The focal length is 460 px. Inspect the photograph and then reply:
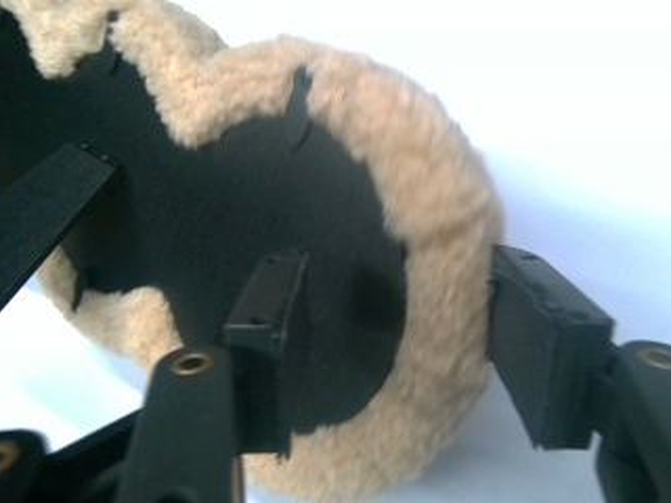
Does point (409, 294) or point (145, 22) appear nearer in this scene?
point (409, 294)

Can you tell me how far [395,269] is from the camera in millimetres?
102

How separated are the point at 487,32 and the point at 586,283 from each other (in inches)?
5.41

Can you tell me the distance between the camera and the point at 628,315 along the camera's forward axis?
146mm

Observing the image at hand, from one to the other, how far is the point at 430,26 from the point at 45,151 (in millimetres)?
191

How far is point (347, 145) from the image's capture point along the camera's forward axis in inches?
3.94

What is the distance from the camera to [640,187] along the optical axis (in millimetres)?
163

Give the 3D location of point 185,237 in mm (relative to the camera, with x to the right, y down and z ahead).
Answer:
(-51, -5, 158)

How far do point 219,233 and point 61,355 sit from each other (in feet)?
0.428

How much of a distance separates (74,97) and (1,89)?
49 mm

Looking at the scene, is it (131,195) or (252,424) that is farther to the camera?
(131,195)

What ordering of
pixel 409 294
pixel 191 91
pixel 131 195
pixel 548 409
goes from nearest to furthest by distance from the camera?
pixel 548 409 < pixel 409 294 < pixel 191 91 < pixel 131 195

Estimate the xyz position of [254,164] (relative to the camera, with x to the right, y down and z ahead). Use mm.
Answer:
(-21, -23, 123)

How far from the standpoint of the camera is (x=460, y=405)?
0.099 m

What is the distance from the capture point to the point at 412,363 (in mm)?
102

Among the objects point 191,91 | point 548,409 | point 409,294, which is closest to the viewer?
point 548,409

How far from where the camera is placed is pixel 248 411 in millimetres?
74

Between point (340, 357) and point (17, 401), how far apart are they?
18.0cm

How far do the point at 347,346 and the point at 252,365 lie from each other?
1.98 inches

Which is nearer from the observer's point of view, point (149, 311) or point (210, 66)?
point (210, 66)

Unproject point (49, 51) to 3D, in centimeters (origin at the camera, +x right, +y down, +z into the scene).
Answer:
(-10.4, -7.3, 17.0)

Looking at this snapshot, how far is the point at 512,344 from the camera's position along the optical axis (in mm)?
84

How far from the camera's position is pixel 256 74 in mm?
111
